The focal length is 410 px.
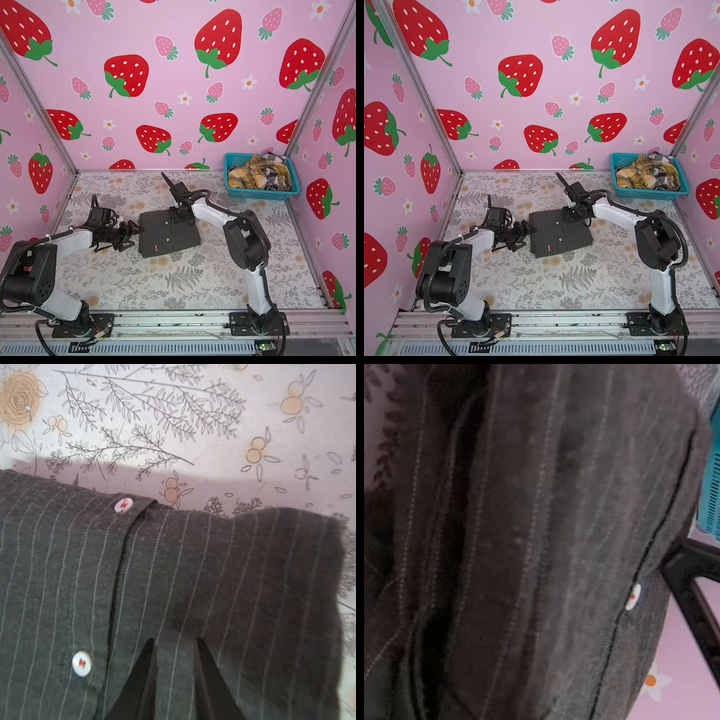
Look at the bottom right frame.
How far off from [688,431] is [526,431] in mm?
105

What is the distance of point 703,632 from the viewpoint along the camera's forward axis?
22.1 centimetres

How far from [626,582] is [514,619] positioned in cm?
8.9

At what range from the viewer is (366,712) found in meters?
0.094

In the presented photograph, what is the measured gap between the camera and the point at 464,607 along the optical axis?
0.089m

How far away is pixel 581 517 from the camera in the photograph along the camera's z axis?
0.105 metres

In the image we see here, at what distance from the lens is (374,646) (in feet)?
0.304

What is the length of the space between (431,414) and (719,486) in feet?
1.727

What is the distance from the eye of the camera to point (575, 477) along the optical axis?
99 millimetres

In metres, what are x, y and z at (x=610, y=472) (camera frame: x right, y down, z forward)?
(0.015, -0.016, 0.114)

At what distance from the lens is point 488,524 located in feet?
0.285

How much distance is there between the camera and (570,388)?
0.314 ft

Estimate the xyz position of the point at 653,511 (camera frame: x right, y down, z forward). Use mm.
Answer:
(37, -10, 170)

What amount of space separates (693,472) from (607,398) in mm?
103

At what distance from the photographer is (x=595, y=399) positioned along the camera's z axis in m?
0.101

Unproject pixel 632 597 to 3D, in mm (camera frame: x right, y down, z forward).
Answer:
(33, 22, 188)

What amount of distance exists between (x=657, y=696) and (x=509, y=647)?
0.726 meters

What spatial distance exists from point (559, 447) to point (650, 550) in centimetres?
9.5
